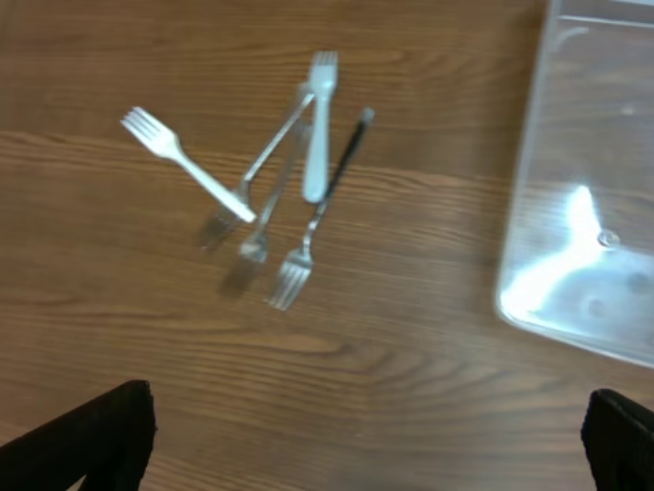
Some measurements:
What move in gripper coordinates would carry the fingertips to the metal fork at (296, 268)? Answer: 2.7 inches to the left, 4.7 inches down, 10.9 inches forward
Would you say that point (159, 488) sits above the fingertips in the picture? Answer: no
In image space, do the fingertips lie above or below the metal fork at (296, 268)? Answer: below
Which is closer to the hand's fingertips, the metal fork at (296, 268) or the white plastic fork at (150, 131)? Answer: the metal fork
